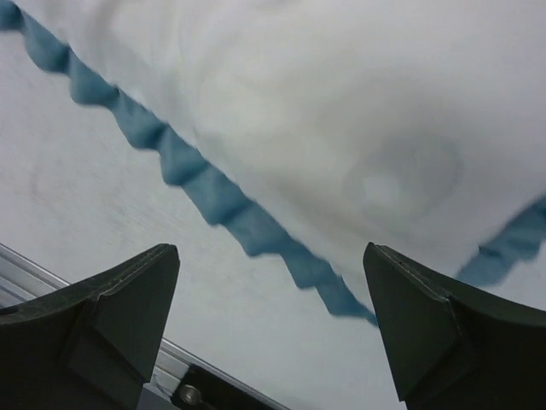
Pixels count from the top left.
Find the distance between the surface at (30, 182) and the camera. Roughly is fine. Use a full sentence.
The estimated depth of the surface at (30, 182) from the camera is 323 mm.
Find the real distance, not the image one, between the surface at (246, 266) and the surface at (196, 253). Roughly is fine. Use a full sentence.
Going straight from the surface at (246, 266) to the surface at (196, 253) covers 49 mm.
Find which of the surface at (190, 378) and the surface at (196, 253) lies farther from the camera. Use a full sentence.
Of the surface at (190, 378) and the surface at (196, 253), the camera is farther from the surface at (190, 378).
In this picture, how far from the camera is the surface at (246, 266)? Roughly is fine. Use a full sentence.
The camera is separated from the surface at (246, 266) by 314 mm.
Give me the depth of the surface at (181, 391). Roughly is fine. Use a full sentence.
The distance from the camera to the surface at (181, 391) is 387 mm.
